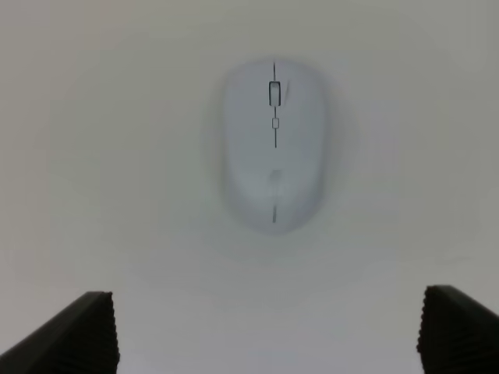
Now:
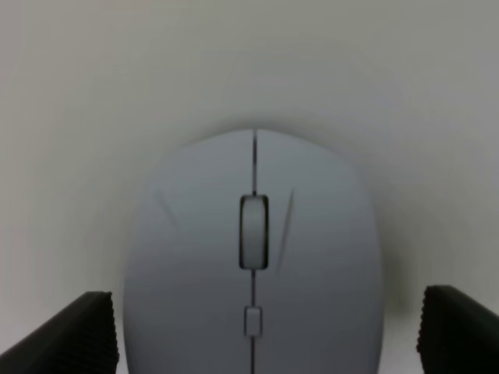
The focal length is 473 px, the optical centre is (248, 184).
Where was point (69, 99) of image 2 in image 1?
[184, 44]
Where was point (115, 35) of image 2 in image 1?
[203, 19]
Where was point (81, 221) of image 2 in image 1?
[187, 96]
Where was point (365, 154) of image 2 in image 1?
[305, 67]
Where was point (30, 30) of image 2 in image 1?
[170, 17]
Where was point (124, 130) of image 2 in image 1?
[206, 57]
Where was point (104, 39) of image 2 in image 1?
[199, 20]
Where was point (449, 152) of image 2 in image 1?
[340, 65]
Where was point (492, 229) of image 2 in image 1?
[361, 98]
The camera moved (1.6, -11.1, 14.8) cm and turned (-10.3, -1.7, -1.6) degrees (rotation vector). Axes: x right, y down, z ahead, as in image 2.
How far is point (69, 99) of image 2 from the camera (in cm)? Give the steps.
Same point in image 1: (184, 44)
Lens distortion: small
With the camera's turn undone = (184, 44) rotated by (10.3, 1.7, 1.6) degrees = (200, -56)
Shift in y = -56 − 99 = -155 px
Pixels from centre = -56 − 184 = -240 px
Depth = (focal length × move down − pixels from centre × move ahead) ÷ shift = (473 × (-11.1) − (-240) × 14.8) ÷ (-155) = (-5250.3 − (-3552)) ÷ (-155) = -1698.3 ÷ (-155) = 11.0 cm
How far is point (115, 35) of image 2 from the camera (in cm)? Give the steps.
Same point in image 1: (203, 19)
Lens distortion: small
With the camera's turn undone = (203, 19) rotated by (10.3, 1.7, 1.6) degrees = (220, -85)
Shift in y = -85 − 35 = -120 px
Pixels from centre = -85 − 184 = -269 px
Depth = (focal length × move down − pixels from centre × move ahead) ÷ shift = (473 × (-11.1) − (-269) × 14.8) ÷ (-120) = (-5250.3 − (-3981.2)) ÷ (-120) = -1269.1 ÷ (-120) = 10.6 cm
